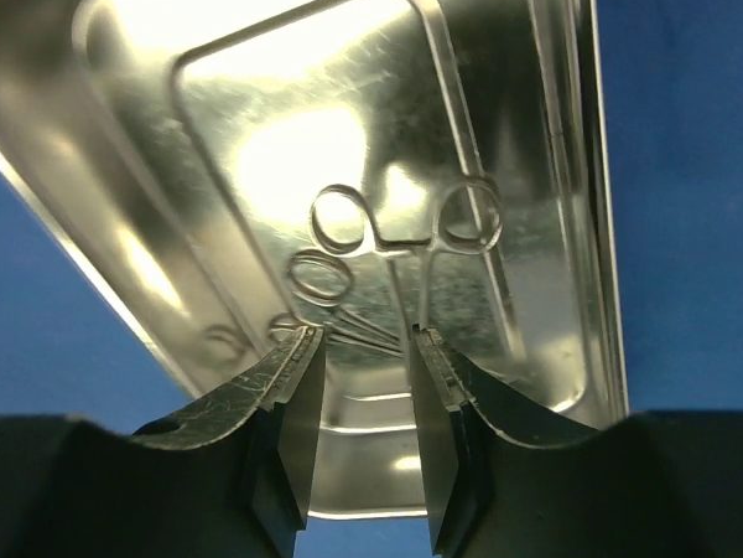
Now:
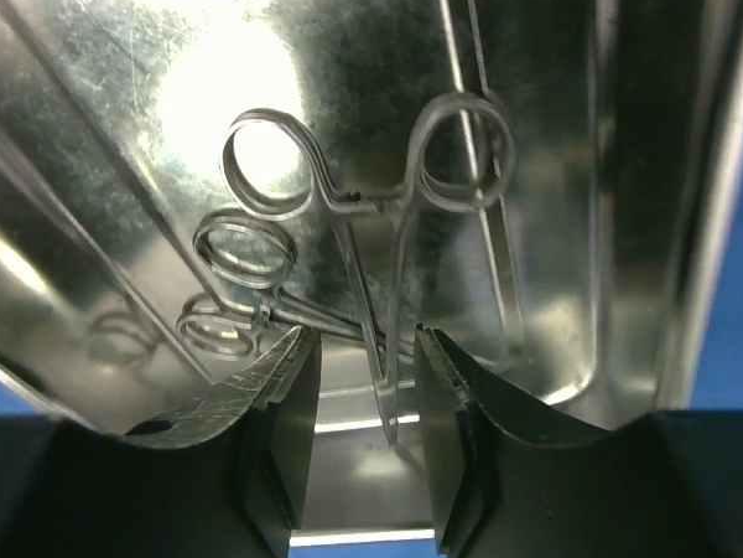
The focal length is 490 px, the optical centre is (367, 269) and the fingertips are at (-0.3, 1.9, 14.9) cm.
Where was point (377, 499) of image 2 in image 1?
[414, 486]
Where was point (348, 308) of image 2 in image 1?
[390, 325]
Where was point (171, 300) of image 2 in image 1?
[261, 317]
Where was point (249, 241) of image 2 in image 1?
[321, 272]
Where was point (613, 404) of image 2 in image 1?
[599, 411]
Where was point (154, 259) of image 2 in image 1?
[252, 286]
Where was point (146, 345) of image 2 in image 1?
[238, 351]
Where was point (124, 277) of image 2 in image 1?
[229, 298]
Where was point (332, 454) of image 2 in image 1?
[378, 451]
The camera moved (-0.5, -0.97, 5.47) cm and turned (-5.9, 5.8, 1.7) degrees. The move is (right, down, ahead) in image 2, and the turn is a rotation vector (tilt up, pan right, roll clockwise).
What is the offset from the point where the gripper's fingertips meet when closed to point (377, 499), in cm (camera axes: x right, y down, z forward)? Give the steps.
In image 1: (414, 486)
Lens distortion: small
Corrected for the turn = (414, 486) rotated by (5.9, -5.8, -1.7) degrees = (369, 426)
Disparity in y = 426 - 499 = -73 px
Pixels from centre = 426 - 269 = 157 px
Depth = (focal length · move down - pixels from centre · move ahead) / disparity = (490 · (-0.97) - 157 · 5.47) / (-73) = (-475.3 - 858.79) / (-73) = -1334.09 / (-73) = 18.3 cm
Right of the camera = (x - centre x) · depth / focal length = (377 - 367) · 18.3 / 490 = 0.4 cm
Down from the camera = (y - centre y) · depth / focal length = (499 - 269) · 18.3 / 490 = 8.6 cm
Offset = (right, down, depth) - fingertips = (0.4, 8.6, 18.3) - (-0.3, 1.9, 14.9) = (0.7, 6.7, 3.4) cm
Between the fingers? no
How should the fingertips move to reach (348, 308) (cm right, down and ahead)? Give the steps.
In image 1: (390, 325)
Lens distortion: small
Corrected for the turn = (390, 325) rotated by (5.9, -5.8, -1.7) degrees = (341, 274)
Disparity in y = 274 - 308 = -34 px
Pixels from centre = 274 - 269 = 5 px
Depth = (focal length · move down - pixels from centre · move ahead) / disparity = (490 · (-0.97) - 5 · 5.47) / (-34) = (-475.3 - 27.35) / (-34) = -502.65 / (-34) = 14.8 cm
Right of the camera = (x - centre x) · depth / focal length = (348 - 367) · 14.8 / 490 = -0.6 cm
Down from the camera = (y - centre y) · depth / focal length = (308 - 269) · 14.8 / 490 = 1.2 cm
Offset = (right, down, depth) - fingertips = (-0.6, 1.2, 14.8) - (-0.3, 1.9, 14.9) = (-0.3, -0.7, -0.1) cm
Between the fingers? yes
